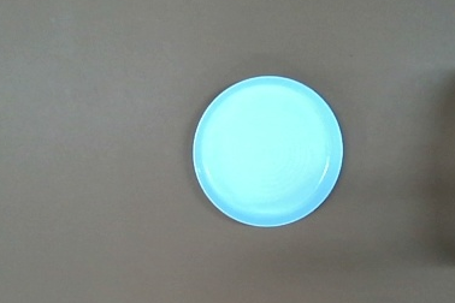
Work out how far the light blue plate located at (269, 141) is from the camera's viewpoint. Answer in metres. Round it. 0.59
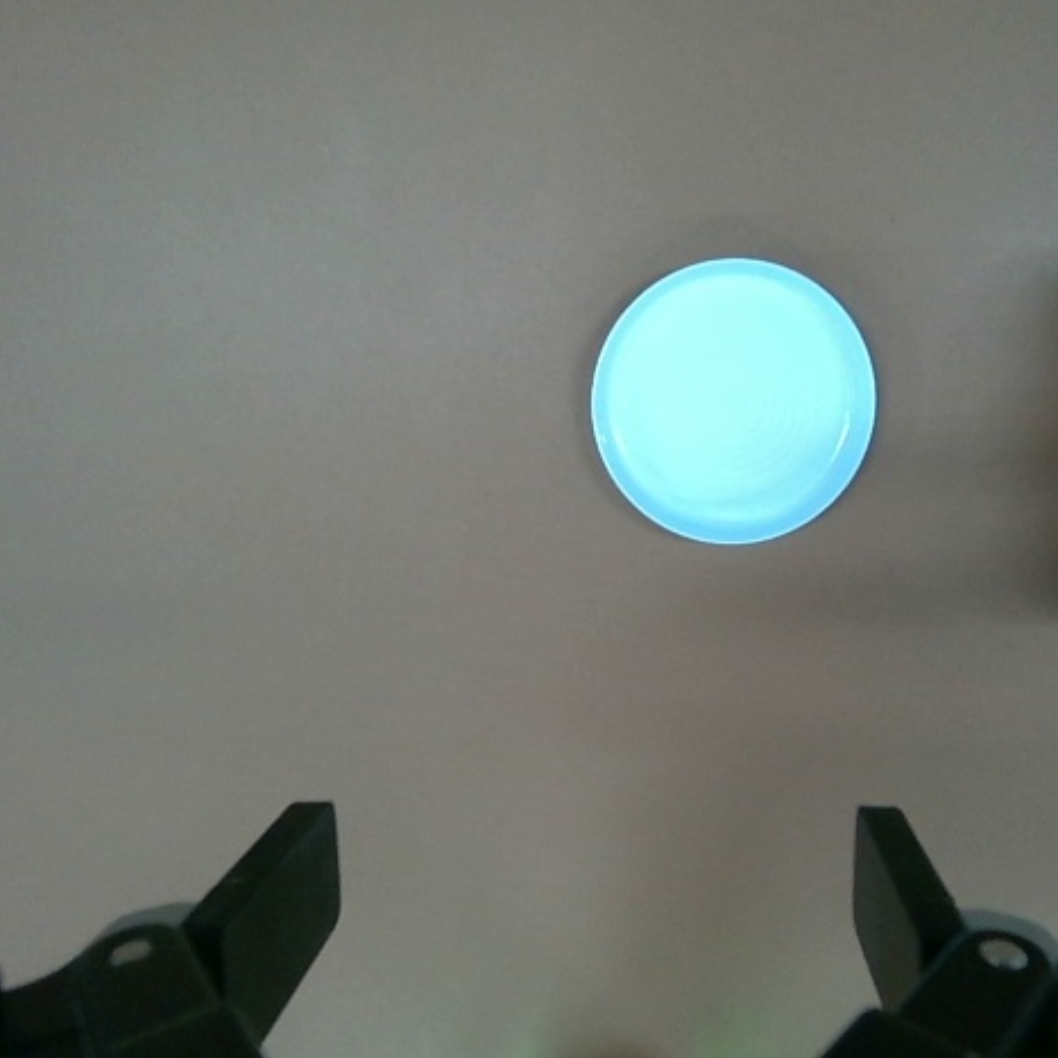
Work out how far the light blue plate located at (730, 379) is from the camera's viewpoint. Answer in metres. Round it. 0.58
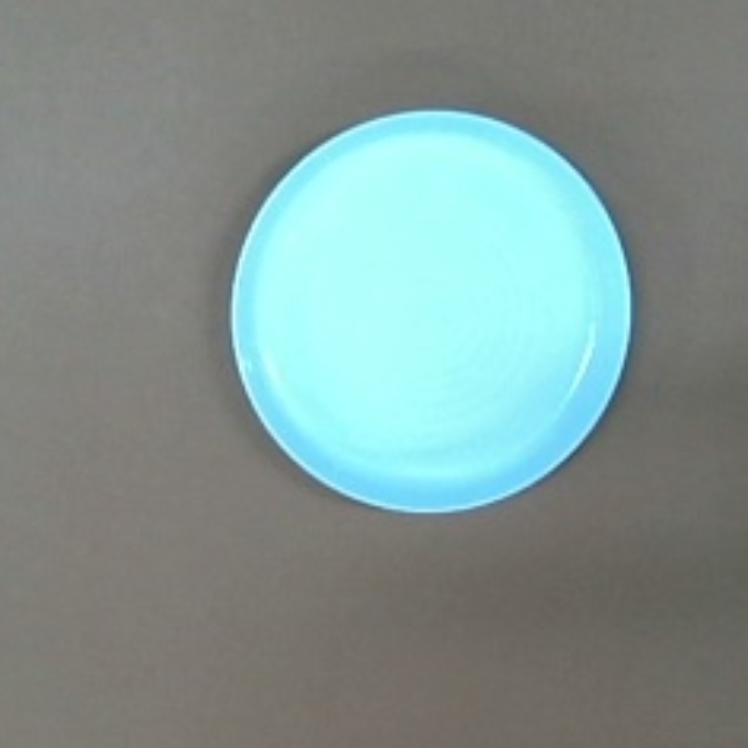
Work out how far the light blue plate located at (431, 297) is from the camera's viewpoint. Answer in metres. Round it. 0.58
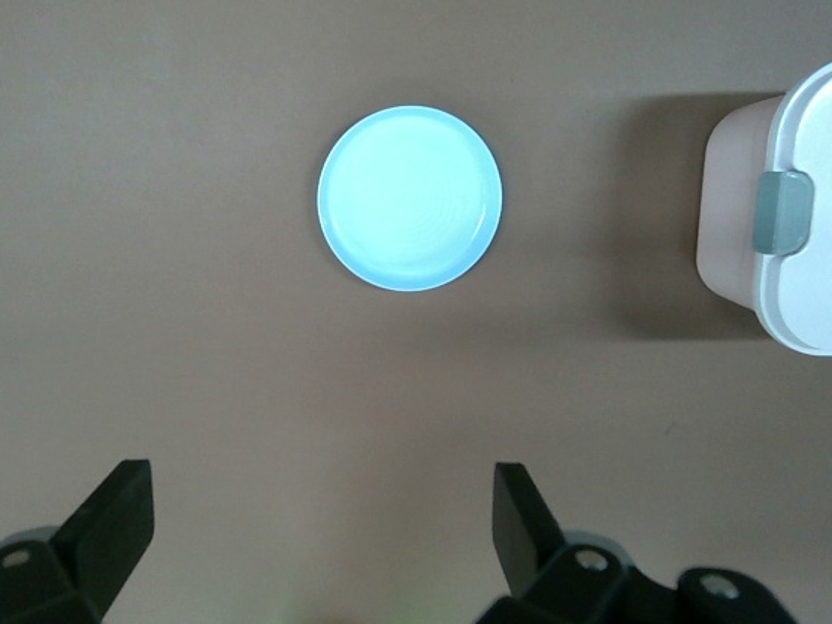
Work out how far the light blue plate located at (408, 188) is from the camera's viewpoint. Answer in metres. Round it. 0.59
